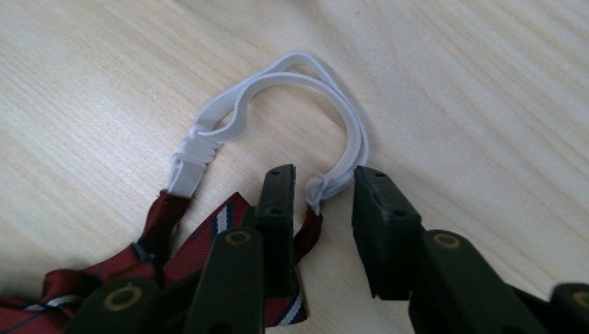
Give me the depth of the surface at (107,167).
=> 4.8 in.
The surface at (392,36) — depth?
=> 4.6 in.
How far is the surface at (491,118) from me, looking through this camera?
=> 4.6 in.
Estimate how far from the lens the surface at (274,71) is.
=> 4.5 in.
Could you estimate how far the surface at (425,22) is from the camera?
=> 4.5 in.
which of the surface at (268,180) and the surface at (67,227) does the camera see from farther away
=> The surface at (67,227).
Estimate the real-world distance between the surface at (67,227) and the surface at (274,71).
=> 4.2 in.
